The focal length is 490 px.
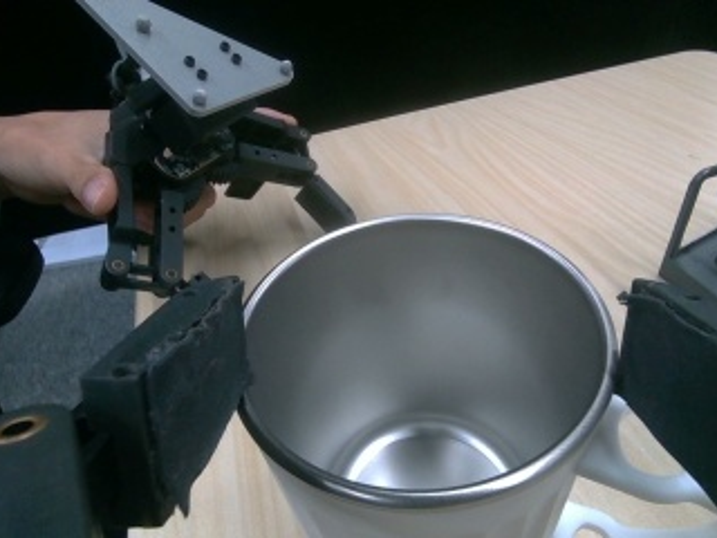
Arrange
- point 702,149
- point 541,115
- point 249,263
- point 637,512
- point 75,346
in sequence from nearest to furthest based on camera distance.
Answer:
point 637,512
point 249,263
point 702,149
point 541,115
point 75,346

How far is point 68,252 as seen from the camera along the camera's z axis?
1541 mm

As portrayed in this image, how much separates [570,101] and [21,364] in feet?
4.31

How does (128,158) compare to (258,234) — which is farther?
(258,234)

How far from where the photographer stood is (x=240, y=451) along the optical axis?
206 mm

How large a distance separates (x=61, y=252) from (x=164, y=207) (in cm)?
154.1

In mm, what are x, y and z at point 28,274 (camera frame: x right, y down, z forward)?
(-211, 4, 324)

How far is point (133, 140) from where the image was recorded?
9.19 inches

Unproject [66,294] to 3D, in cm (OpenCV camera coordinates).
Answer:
(-80.4, 7.1, 138.6)

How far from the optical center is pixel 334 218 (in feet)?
1.00

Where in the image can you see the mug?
(429, 370)

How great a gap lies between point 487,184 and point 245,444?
236 mm

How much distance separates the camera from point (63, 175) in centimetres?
23.8

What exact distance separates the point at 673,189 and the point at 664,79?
213mm

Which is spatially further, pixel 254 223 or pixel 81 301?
pixel 81 301

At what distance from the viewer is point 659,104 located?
41.6 cm

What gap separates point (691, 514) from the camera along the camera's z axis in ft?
0.53

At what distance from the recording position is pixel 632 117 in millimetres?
401
